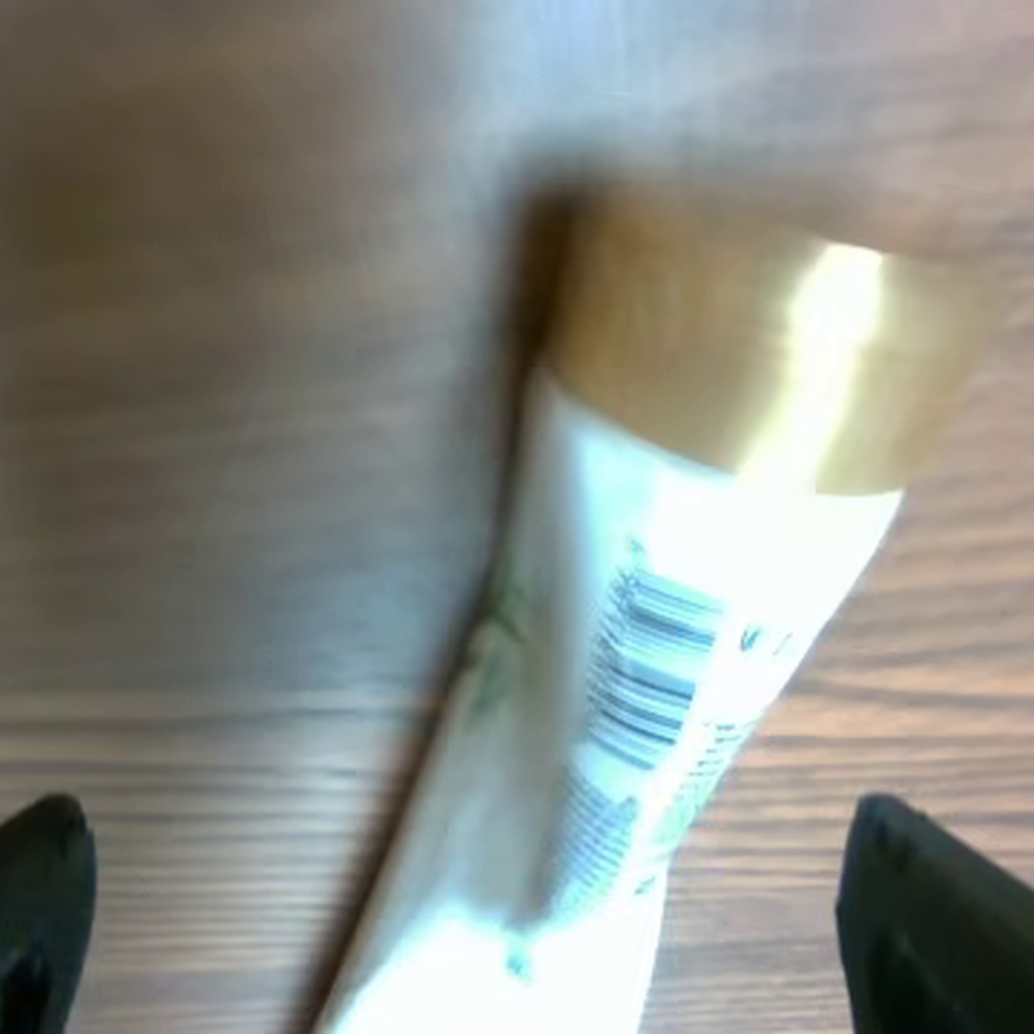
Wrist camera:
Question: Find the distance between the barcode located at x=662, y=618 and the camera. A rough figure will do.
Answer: 11 cm.

